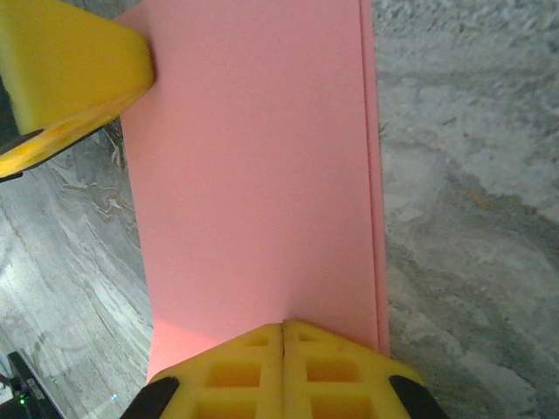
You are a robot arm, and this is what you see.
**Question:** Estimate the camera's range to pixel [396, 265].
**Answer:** It's 6.9 cm away.

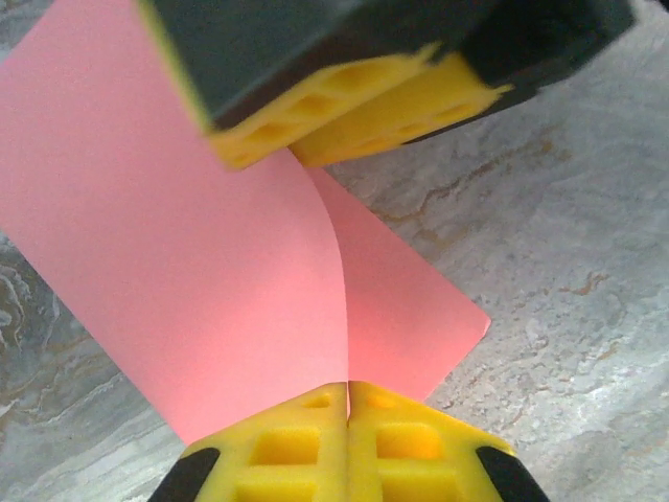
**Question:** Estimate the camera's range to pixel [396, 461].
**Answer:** It's 5.9 cm away.

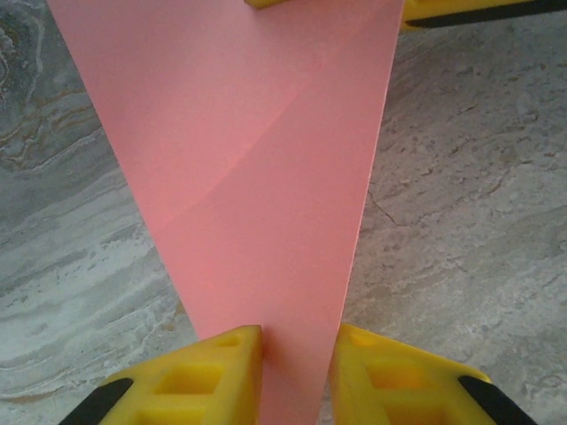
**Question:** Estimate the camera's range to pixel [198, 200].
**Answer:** It's 11.3 cm away.

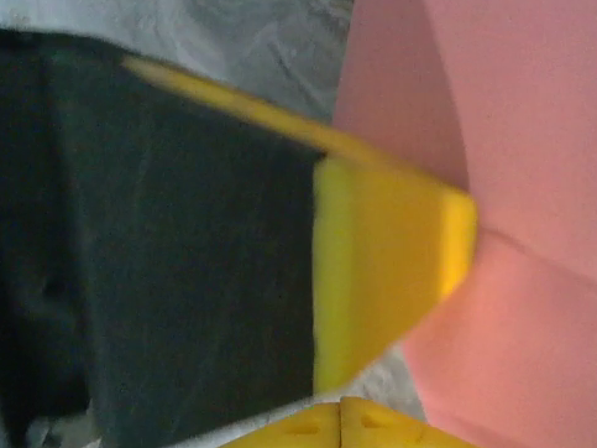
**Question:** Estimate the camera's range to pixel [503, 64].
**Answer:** It's 7.9 cm away.

